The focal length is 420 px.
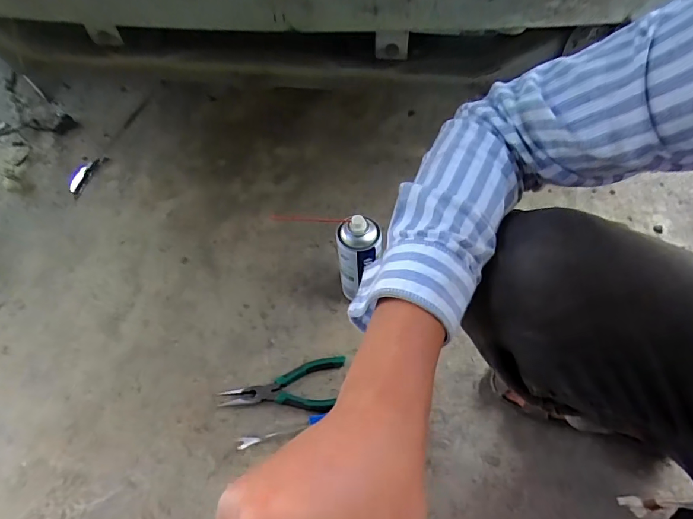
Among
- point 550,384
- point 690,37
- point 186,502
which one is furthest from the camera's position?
point 186,502

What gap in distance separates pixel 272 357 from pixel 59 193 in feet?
1.958

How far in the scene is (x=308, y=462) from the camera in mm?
175

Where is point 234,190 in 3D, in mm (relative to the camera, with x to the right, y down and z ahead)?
(-232, -144, 881)

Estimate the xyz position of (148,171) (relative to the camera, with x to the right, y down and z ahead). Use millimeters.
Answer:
(-428, -191, 923)

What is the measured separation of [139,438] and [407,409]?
1.844 feet

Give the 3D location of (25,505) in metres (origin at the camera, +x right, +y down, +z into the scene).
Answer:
(-0.431, 0.331, 0.583)

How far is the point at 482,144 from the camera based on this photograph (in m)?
0.291

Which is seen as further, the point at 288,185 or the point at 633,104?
the point at 288,185

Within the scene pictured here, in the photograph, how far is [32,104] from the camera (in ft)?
3.393

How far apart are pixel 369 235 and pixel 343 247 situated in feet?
0.135

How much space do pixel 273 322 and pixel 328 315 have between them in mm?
95

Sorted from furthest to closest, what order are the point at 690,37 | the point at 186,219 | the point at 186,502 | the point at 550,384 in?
the point at 186,219 > the point at 186,502 > the point at 550,384 > the point at 690,37

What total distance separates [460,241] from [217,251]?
0.624 metres

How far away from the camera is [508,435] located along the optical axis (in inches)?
23.57

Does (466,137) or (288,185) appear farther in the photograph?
(288,185)

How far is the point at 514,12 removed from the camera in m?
0.378

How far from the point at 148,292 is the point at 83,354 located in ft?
0.440

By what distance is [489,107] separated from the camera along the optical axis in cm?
30.1

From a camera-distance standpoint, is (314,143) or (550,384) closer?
(550,384)

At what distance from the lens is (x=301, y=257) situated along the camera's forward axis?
783 mm

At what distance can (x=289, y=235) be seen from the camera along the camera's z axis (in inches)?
31.45

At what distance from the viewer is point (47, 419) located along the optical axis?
64.0 cm
